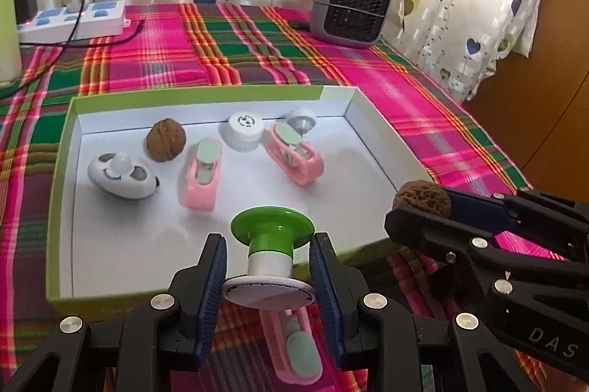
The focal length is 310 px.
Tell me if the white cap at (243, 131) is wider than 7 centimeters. No
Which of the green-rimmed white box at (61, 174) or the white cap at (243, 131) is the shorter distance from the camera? The green-rimmed white box
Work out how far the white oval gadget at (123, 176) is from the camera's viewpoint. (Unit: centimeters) 16.6 centimeters
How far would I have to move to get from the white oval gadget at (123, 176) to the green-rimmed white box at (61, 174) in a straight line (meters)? 0.038 meters
